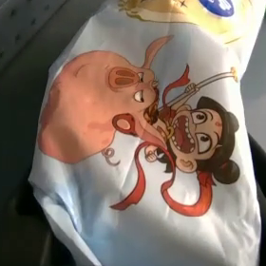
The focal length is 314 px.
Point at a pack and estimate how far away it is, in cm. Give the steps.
Pixel: (162, 139)
Opposite edges: (40, 118), (245, 129)
Size in the image = √((245 - 40)² + (129 - 118)²) = 205 px
Physical size ≈ 6.8 cm
Depth = focal length × physical size / size in the image = 314 × 6.8 / 205 = 10.4 cm
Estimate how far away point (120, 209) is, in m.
0.088
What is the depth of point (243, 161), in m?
0.094
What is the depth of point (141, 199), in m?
0.088
